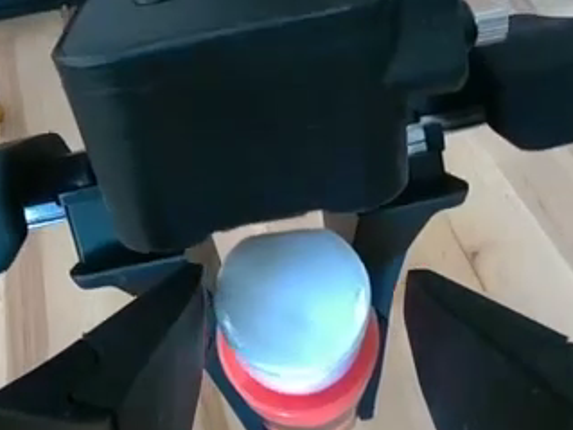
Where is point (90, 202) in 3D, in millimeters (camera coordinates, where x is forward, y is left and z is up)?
(136, 47, 3)

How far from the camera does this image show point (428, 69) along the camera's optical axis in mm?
79

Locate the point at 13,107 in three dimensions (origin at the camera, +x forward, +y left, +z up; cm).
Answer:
(34.3, 16.7, 6.6)

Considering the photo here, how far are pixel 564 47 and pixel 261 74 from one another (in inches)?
3.54

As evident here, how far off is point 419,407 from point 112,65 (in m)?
0.218

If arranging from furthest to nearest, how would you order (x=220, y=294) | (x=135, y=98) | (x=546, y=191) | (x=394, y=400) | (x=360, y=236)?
(x=546, y=191) > (x=394, y=400) > (x=360, y=236) > (x=220, y=294) > (x=135, y=98)

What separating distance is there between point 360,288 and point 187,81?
47 mm

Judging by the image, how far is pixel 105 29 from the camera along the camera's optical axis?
0.251 feet

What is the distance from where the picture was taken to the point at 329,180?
0.274ft

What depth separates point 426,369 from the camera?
0.099 metres

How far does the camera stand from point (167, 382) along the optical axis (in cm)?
7.9

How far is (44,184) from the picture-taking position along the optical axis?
144 mm

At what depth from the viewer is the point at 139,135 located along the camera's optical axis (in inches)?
2.93

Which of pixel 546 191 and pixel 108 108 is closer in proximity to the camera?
pixel 108 108

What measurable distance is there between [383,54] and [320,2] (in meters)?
0.011

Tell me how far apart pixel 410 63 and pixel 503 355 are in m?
0.039

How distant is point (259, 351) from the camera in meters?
0.097

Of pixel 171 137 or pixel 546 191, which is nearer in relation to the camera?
pixel 171 137

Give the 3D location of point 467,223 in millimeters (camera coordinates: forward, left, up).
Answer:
(302, -92, -4)

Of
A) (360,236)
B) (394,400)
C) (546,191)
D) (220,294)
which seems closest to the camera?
(220,294)

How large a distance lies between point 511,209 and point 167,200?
264mm

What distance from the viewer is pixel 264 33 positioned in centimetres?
7.1

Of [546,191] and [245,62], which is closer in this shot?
[245,62]
